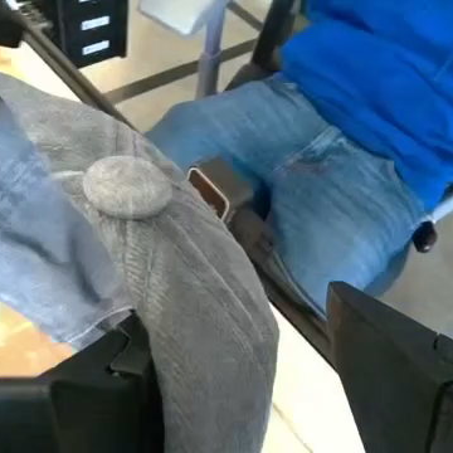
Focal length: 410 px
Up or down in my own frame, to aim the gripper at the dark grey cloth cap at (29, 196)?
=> Up.
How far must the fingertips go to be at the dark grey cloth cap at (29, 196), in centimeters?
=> Roughly 8.3 cm.
